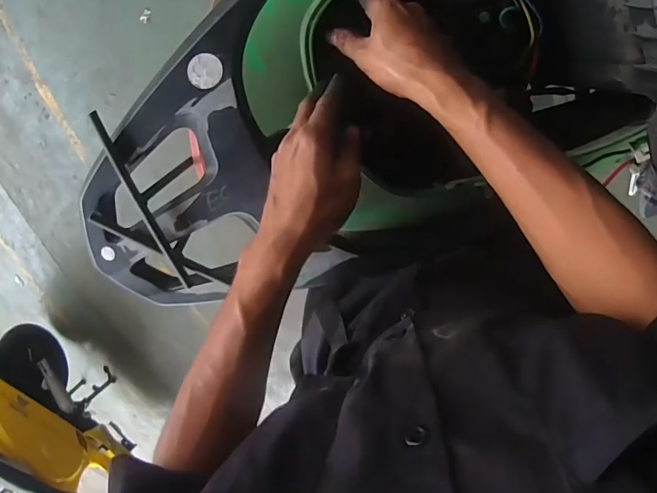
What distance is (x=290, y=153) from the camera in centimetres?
36.6

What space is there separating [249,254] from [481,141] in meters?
0.19

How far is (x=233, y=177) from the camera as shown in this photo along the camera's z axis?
0.43 meters

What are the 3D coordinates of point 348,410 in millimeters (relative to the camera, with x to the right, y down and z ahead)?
(11, 93, 260)

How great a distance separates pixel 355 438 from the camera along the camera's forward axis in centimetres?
24.2

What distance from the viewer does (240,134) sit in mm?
411

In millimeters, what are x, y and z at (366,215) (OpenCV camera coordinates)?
(42, -35, 532)

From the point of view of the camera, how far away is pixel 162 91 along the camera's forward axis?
1.286ft

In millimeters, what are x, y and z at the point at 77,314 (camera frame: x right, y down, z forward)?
(-1274, 337, 2156)

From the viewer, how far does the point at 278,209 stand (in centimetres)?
35.9

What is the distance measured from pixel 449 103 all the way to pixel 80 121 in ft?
4.87

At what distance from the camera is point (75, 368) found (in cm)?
251.6

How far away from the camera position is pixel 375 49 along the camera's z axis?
0.36 metres

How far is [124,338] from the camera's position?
6.639ft

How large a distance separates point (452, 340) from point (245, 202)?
23.8cm
